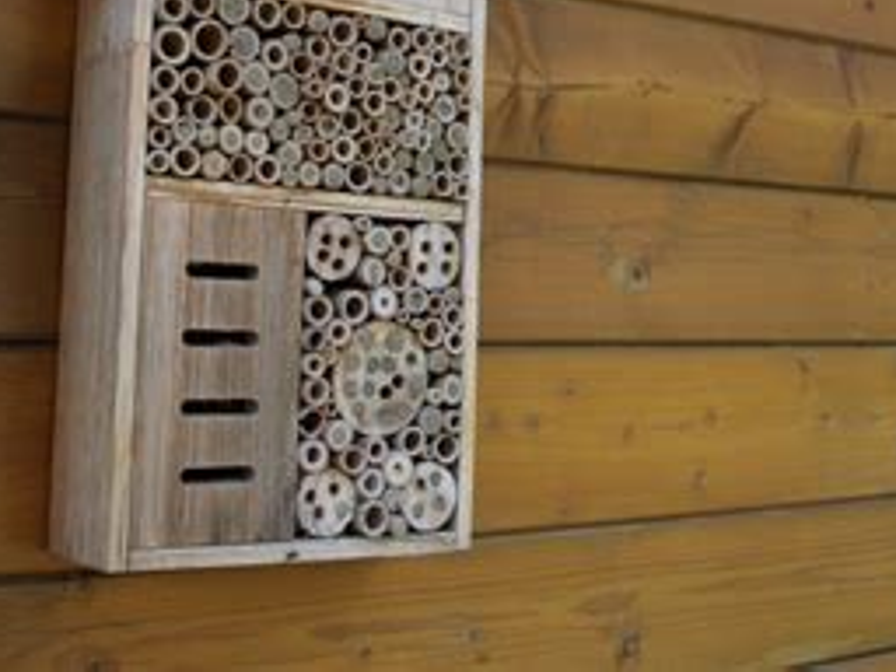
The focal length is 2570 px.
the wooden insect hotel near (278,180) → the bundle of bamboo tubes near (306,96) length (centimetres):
5
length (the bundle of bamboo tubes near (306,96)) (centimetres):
18
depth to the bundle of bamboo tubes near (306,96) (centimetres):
146
